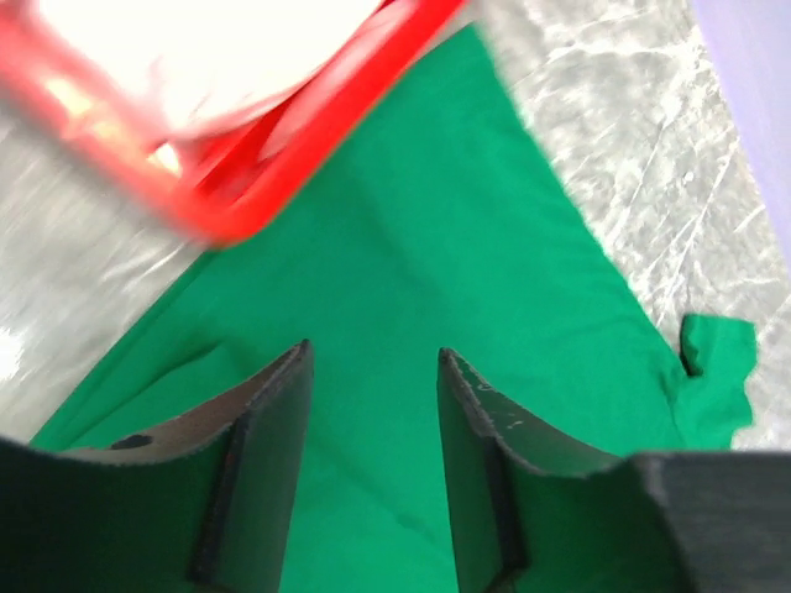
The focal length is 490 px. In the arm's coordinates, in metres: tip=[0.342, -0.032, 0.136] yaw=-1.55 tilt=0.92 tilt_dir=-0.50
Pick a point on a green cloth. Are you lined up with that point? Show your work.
Green cloth: at (438, 234)
Spot straight below the gripper: (256, 309)
Offset right in the picture ≈ 0.113 m
Offset up in the picture ≈ 0.041 m
Picture right, in the arm's axes = (cos(yaw), sin(yaw)) = (cos(-1.55), sin(-1.55)) = (0.021, -1.000)
Picture up, in the arm's axes = (-sin(yaw), cos(yaw)) = (1.000, 0.021)
Move = offset right * picture right + offset up * picture up = 0.113 * (0.021, -1.000) + 0.041 * (1.000, 0.021) = (0.043, -0.112) m
Goal = tip + move = (0.342, -0.032) + (0.043, -0.112) = (0.385, -0.144) m
Distance to move = sqrt(0.043^2 + (-0.112)^2) = 0.120 m
Lined up (within 0.02 m)? 0.120 >= 0.02, so no
